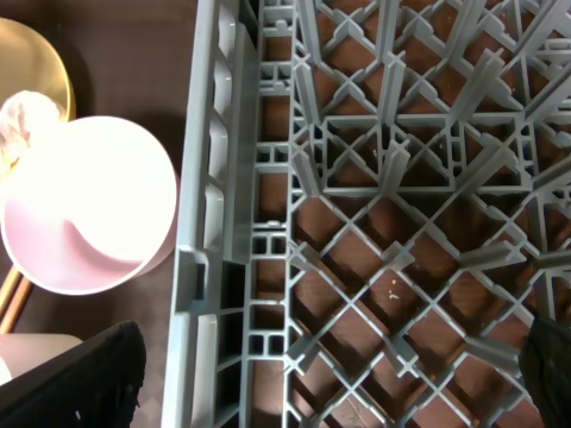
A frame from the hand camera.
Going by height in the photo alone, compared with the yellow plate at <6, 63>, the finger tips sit lower.
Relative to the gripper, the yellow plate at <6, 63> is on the left.
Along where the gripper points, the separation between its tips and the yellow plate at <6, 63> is 0.274 m.
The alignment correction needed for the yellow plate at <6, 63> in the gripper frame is 0.274 m left and 0.051 m up.
